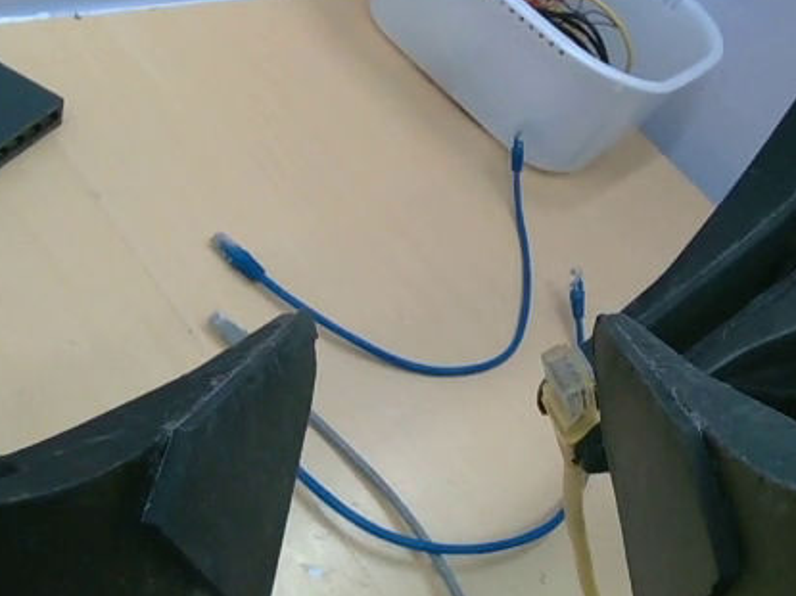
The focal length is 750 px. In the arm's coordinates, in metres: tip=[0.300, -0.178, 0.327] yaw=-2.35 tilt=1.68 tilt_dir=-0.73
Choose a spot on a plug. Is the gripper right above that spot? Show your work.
Plug: pixel (568, 386)
Spot straight below the gripper: below the image
Error right in the image ≈ 0.032 m
Error up in the image ≈ 0.001 m
Image right, in the arm's axes = (cos(yaw), sin(yaw)) = (cos(-2.35), sin(-2.35)) = (-0.703, -0.711)
Image up, in the arm's axes = (-sin(yaw), cos(yaw)) = (0.711, -0.703)
Move = error right × image right + error up × image up = 0.032 × (-0.703, -0.711) + 0.001 × (0.711, -0.703) = (-0.022, -0.023) m
Goal = tip + move = (0.300, -0.178) + (-0.022, -0.023) = (0.278, -0.201) m
Length of the move = √((-0.022)² + (-0.023)²) = 0.032 m
Lined up (within 0.02 m)? 0.032 ≥ 0.02, so no
